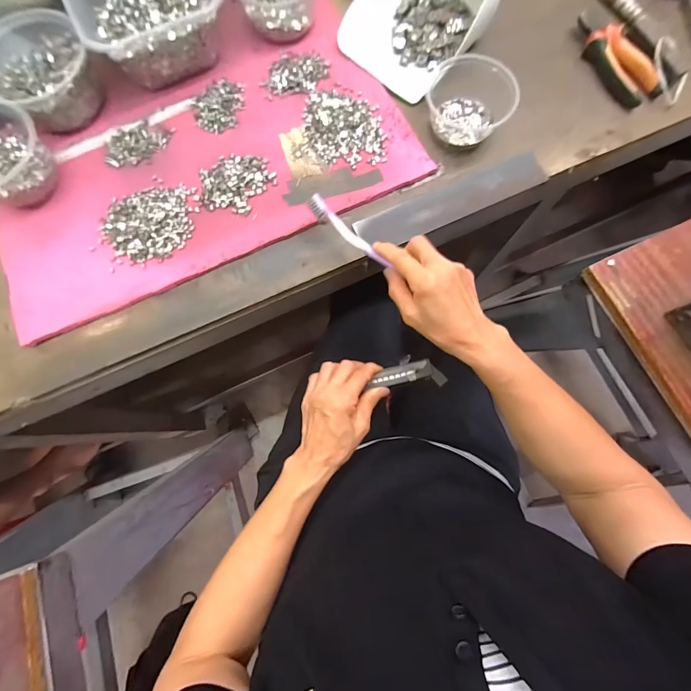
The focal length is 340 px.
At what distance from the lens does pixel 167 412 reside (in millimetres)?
845

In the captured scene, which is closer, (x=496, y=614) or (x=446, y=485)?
(x=496, y=614)

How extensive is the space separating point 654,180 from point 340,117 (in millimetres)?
1327

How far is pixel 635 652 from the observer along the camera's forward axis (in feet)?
0.571

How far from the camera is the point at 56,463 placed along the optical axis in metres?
0.856

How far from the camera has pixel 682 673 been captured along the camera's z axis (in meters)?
0.167

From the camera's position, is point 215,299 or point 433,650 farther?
point 215,299

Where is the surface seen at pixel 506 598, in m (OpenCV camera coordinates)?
(0.095, 0.149, 0.202)

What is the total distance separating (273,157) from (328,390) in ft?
0.988

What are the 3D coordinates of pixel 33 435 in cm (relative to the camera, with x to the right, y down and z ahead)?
(-49.6, 14.3, 54.5)

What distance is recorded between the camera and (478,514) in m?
0.305

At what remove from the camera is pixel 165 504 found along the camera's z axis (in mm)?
636

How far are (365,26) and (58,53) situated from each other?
1.298 ft

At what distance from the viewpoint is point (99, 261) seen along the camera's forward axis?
40.4 cm

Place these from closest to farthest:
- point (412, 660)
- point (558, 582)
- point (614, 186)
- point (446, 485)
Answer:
point (412, 660) < point (558, 582) < point (446, 485) < point (614, 186)

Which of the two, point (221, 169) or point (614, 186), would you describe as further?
point (614, 186)

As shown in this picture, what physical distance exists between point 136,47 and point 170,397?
2.835ft

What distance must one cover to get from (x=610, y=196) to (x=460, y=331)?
3.891 feet

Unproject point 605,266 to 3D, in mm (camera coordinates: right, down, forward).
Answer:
(334, -101, 441)

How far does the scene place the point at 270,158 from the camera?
17.00 inches

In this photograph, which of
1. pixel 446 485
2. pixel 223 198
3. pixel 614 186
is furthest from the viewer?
pixel 614 186

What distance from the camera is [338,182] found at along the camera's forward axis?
0.426m

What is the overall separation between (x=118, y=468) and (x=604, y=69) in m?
1.372
